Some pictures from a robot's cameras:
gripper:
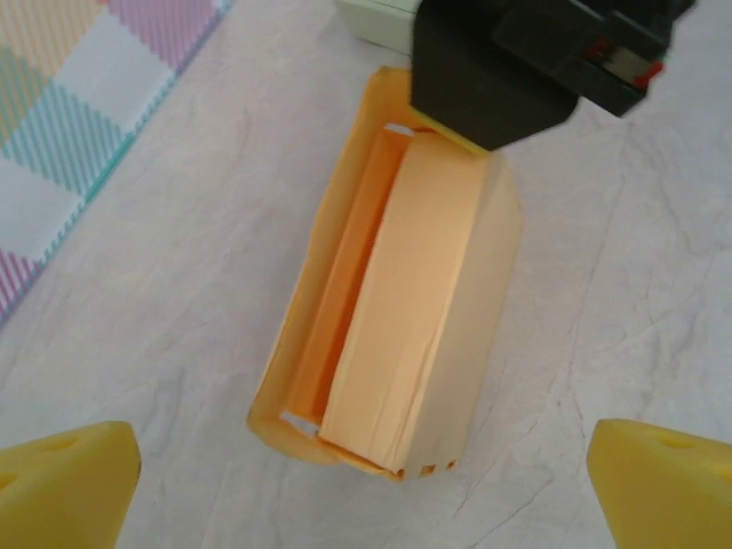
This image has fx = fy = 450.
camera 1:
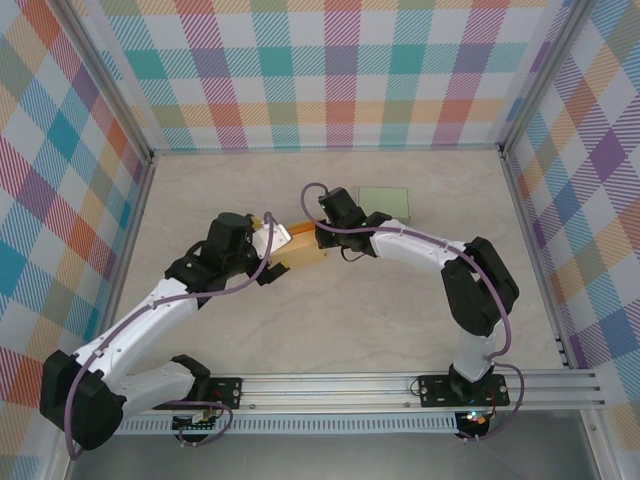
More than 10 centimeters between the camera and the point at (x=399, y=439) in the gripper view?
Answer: yes
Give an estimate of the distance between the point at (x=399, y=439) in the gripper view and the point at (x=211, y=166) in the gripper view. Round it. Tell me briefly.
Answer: 33 centimeters
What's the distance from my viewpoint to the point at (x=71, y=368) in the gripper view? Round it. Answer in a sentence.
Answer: That's 40 centimeters.
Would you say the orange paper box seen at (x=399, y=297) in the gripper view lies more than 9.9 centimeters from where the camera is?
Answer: yes
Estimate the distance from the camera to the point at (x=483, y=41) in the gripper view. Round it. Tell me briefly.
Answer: Somewhere near 14 centimeters.
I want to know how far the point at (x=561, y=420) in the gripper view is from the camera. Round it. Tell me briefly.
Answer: Roughly 23 centimeters.
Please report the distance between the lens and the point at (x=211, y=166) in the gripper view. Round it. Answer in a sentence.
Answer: It's roughly 41 centimeters from the lens.
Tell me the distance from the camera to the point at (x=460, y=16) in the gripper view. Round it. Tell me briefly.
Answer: Estimated at 13 centimeters.
